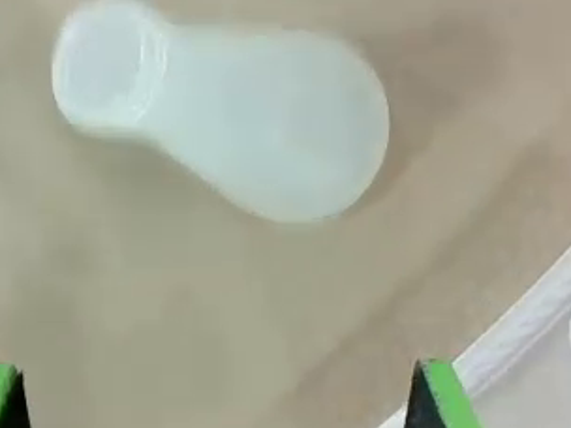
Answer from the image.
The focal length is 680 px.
What distance is the point at (434, 427) from the camera at? Tell me briefly. -> Around 13.1cm.
The point at (303, 149) — depth? Tell me briefly. -> It's roughly 29.9cm from the lens.
How far is it from the point at (147, 231) over to the point at (267, 122)? Tell me briefly. -> Around 17.1cm.
Is the point at (421, 338) or the point at (147, 231) the nearer one? Tell me briefly. -> The point at (421, 338) sits closer.
distance camera the point at (218, 209)
Tell me briefly. -> Estimated at 39.9cm.
How far does the point at (502, 378) lie from the point of view of this shot? Tell me briefly. -> Looks like 31.7cm.
What's the distance from my viewpoint to the point at (267, 122)? Tell me briefly. -> Somewhere near 27.7cm.
